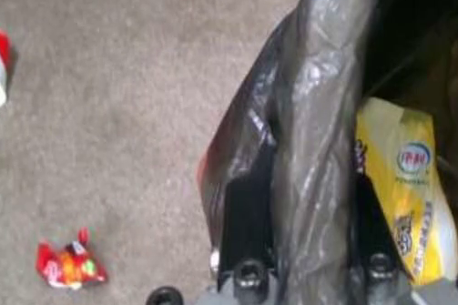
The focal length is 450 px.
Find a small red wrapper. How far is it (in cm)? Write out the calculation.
Location: (71, 268)
Endpoints: (40, 273), (92, 256)
Apparent span = √((92 − 40)² + (273 − 256)²) = 55 px
Real span ≈ 4.9 cm
Depth = focal length × real span / apparent span = 450 × 4.9 / 55 = 40.1 cm
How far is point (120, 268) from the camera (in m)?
0.434
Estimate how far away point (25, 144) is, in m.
0.508
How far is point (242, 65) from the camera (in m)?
0.621
